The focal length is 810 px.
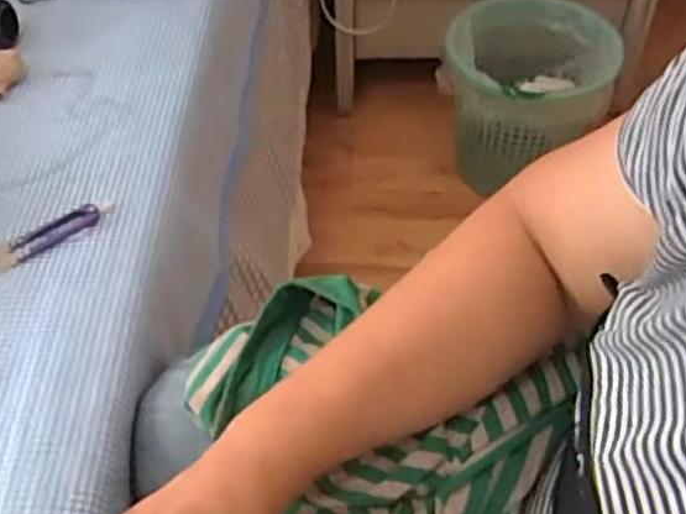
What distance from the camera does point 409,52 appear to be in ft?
4.49

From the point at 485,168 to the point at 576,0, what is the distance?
0.962 feet

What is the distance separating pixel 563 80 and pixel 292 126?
1.511ft

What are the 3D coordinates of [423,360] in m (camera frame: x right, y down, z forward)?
(0.042, 0.054, 0.421)

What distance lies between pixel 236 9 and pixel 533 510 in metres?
0.67

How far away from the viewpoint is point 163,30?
0.79 metres

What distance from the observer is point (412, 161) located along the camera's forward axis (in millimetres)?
1399

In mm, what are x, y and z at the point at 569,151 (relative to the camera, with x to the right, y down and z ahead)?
(121, -57, 439)

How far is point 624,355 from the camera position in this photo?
0.33 metres

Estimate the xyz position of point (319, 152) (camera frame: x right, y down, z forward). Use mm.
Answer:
(-41, -178, 1379)

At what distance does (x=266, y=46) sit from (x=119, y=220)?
0.47m

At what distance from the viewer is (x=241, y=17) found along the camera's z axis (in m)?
0.92

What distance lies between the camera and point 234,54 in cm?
87.9

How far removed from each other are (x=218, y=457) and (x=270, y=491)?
0.03 m

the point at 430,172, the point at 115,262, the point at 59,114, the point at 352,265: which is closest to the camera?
the point at 115,262

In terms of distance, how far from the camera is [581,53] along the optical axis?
1275 mm

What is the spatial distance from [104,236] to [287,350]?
18.3cm

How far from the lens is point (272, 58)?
1.03m

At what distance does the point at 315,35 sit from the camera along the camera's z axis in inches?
54.08

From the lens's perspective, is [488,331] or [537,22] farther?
[537,22]

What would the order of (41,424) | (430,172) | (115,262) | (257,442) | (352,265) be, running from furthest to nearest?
(430,172) > (352,265) > (115,262) > (41,424) > (257,442)

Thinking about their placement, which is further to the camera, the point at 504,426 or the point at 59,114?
the point at 59,114

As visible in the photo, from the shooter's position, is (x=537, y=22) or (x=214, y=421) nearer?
(x=214, y=421)
